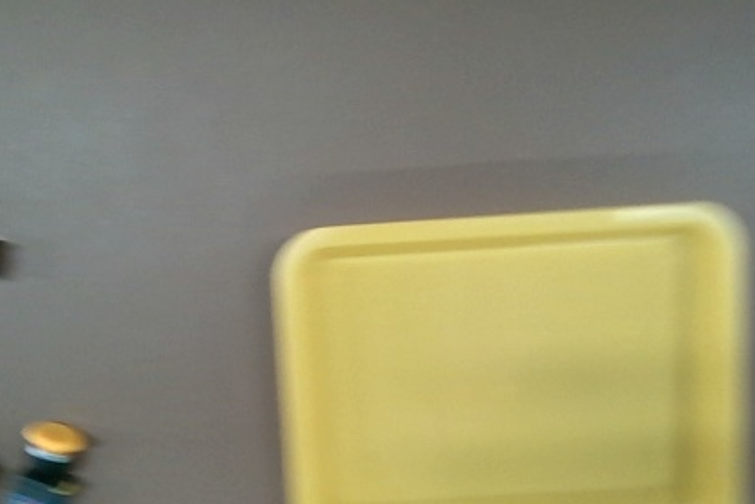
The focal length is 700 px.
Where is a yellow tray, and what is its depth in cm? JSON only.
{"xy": [508, 384], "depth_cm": 53.4}
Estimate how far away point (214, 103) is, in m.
0.516
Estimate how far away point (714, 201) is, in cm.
51.2
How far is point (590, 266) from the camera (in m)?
0.520
